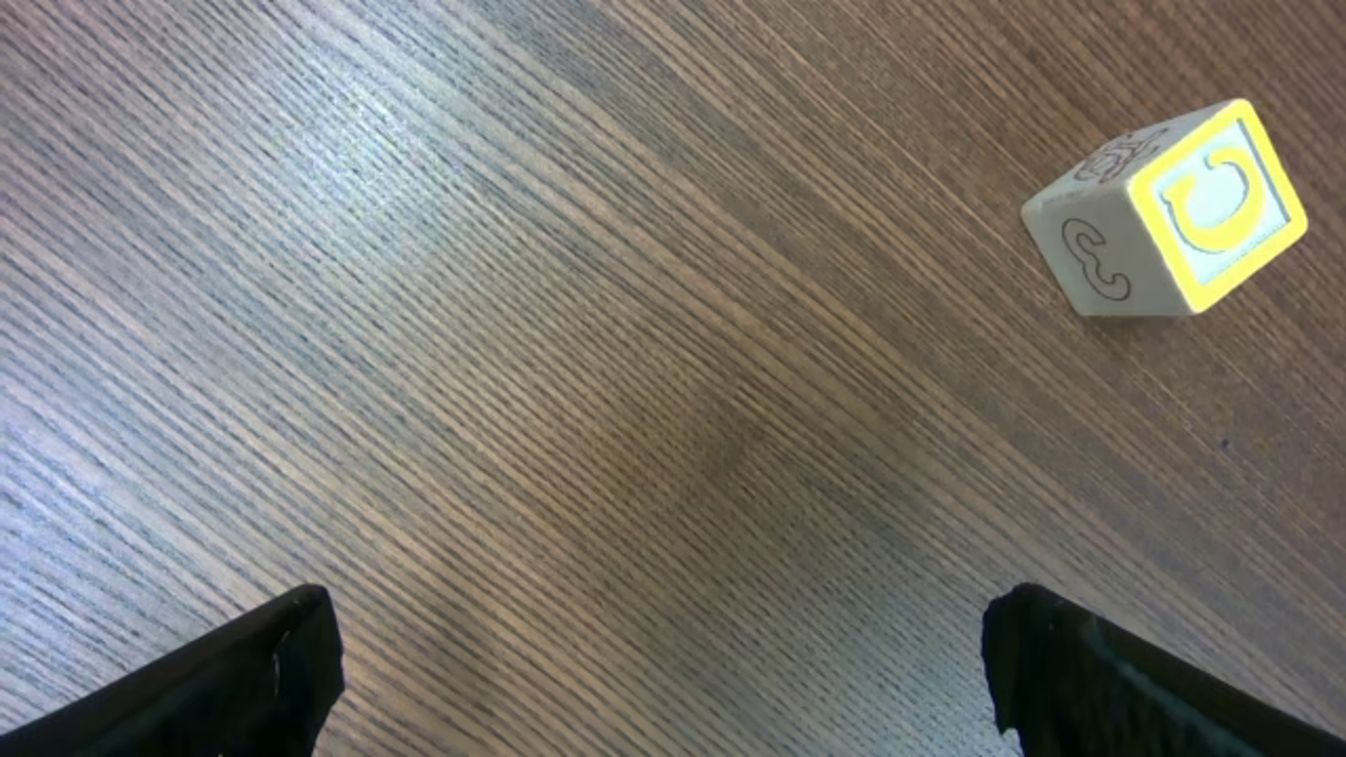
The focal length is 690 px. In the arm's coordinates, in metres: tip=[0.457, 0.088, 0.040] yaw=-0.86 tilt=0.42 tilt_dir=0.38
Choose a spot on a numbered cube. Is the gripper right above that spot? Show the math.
Numbered cube: pixel (1170, 213)
Spot straight below the gripper: (635, 521)
Offset right in the picture ≈ 0.097 m
Offset up in the picture ≈ 0.064 m
Picture right, in the arm's axes = (cos(yaw), sin(yaw)) = (cos(-0.86), sin(-0.86)) = (0.652, -0.758)
Picture up, in the arm's axes = (-sin(yaw), cos(yaw)) = (0.758, 0.652)
Move = offset right × picture right + offset up × picture up = 0.097 × (0.652, -0.758) + 0.064 × (0.758, 0.652) = (0.112, -0.032) m
Target = tip + move = (0.457, 0.088) + (0.112, -0.032) = (0.569, 0.056) m
Length of the move = √(0.112² + (-0.032)²) = 0.116 m
Lined up (within 0.02 m)? 0.116 ≥ 0.02, so no
